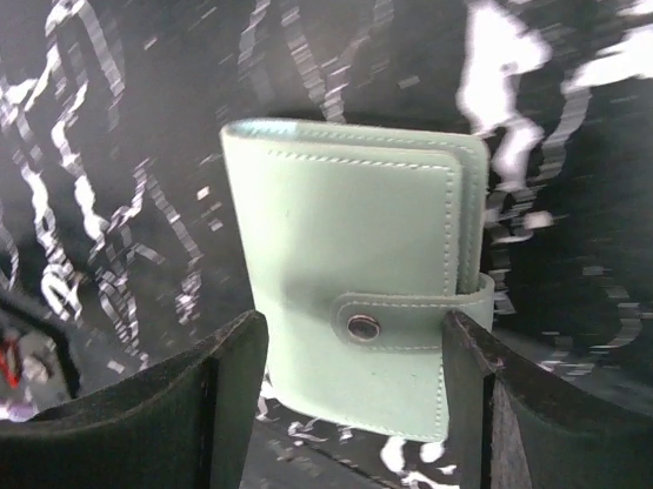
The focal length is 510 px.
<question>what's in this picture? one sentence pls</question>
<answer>A pale green wallet or card holder with a snap strap lies on a black surface with white markings, with two dark gripper fingers on either side of it.</answer>
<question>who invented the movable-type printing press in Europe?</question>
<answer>Johannes Gutenberg introduced it in the 15th century.</answer>
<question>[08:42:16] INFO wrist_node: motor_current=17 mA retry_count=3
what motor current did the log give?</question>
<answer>17 mA</answer>
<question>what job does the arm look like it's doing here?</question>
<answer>Picking up or placing a wallet</answer>
<question>For this image, determine the depth of point (412, 274). [cm]</question>
<answer>14.4cm.</answer>
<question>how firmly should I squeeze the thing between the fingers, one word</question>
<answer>Gently</answer>
